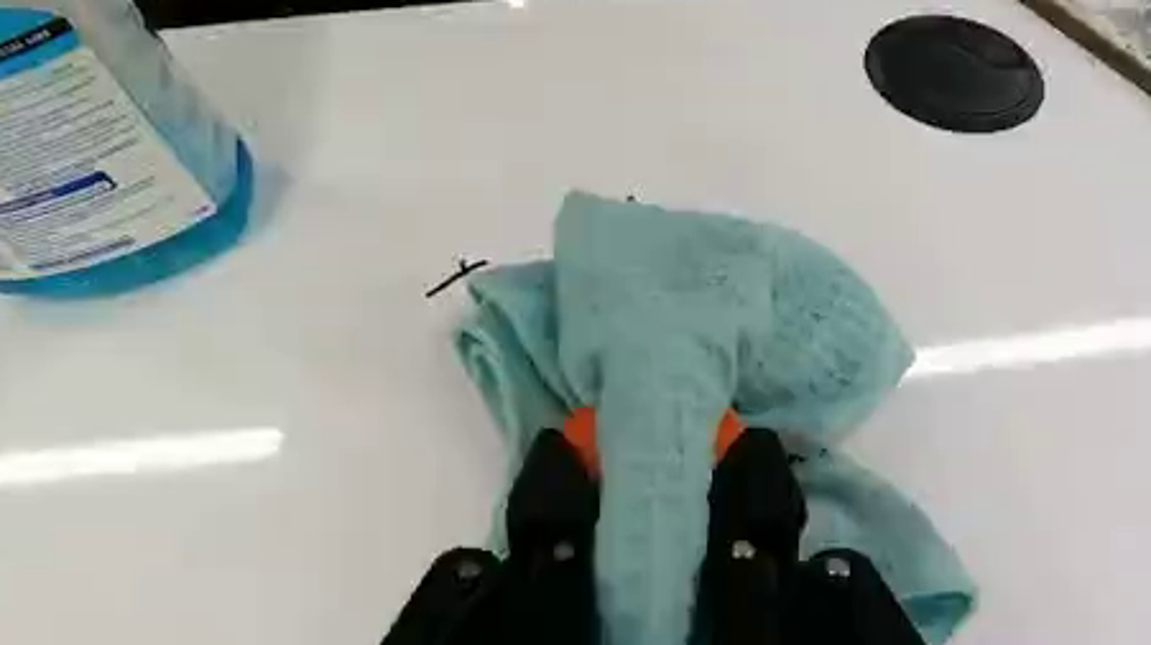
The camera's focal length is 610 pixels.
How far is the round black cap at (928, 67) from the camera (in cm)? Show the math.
Physical size ≈ 9.1 cm
Opposite edges: (865, 51), (1043, 96)
Apparent size = sqrt((1043 - 865)^2 + (96 - 51)^2) = 184 px
Depth = focal length * physical size / apparent size = 610 * 9.1 / 184 = 30.2 cm
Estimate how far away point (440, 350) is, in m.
0.231
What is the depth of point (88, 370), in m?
0.220
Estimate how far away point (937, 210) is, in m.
0.269
